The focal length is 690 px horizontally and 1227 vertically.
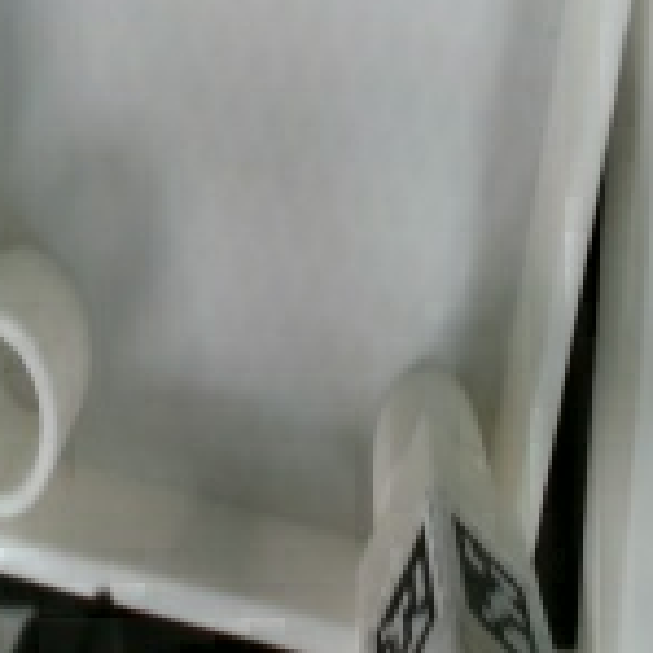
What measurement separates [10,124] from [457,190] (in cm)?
11.9

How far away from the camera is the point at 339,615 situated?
0.626 feet

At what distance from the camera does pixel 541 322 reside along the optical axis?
0.173m

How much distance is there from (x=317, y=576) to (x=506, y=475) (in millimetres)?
55

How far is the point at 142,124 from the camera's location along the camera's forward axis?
0.186m

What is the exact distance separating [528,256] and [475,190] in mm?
18

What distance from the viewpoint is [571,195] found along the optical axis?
161 mm

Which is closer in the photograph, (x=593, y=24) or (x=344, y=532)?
(x=593, y=24)

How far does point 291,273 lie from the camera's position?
193 millimetres

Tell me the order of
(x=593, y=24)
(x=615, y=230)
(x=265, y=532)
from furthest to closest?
(x=265, y=532) > (x=615, y=230) > (x=593, y=24)

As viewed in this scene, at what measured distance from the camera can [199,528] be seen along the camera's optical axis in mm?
201

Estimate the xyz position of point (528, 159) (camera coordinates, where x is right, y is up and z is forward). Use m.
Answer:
(0.055, 0.025, 0.184)

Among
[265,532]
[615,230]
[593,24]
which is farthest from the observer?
[265,532]

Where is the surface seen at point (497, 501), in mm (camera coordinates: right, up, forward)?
(43, -25, 172)

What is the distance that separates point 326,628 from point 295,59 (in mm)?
86

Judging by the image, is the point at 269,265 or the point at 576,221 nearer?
the point at 576,221

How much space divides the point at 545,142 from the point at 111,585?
134 millimetres

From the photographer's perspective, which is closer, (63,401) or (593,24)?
(593,24)

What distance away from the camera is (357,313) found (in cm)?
19.5

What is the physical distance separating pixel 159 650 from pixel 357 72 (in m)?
0.121

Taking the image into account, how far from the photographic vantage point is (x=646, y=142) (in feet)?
0.526

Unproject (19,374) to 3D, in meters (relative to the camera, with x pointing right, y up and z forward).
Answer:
(-0.085, -0.007, 0.199)

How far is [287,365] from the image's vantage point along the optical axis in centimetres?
19.9
